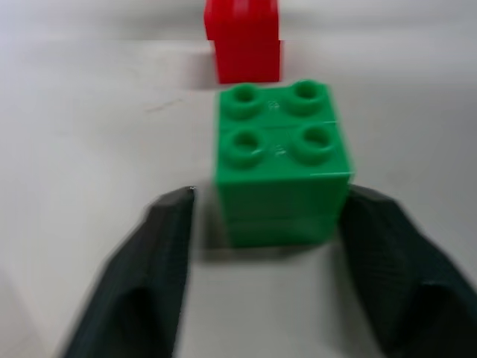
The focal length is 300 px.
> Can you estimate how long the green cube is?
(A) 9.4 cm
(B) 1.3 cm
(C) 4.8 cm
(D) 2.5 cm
C
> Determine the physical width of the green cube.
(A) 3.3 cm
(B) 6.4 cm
A
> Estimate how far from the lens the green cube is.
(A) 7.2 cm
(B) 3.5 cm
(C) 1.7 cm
A
